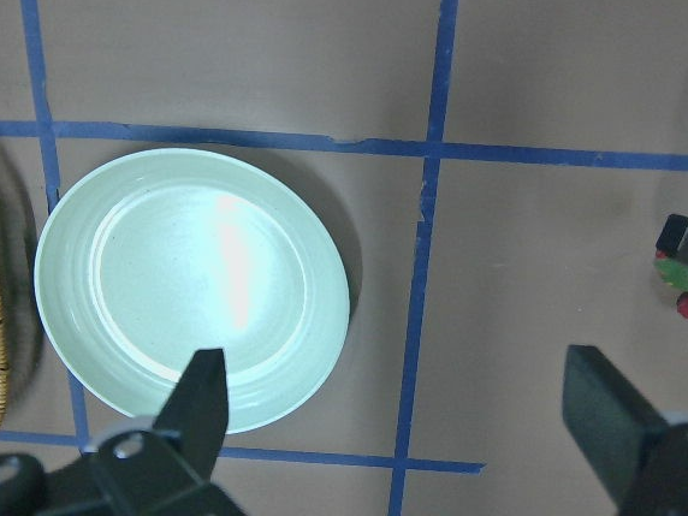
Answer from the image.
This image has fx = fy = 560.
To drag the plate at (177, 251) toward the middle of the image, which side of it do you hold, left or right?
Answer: Right
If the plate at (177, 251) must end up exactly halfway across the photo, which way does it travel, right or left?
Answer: Right
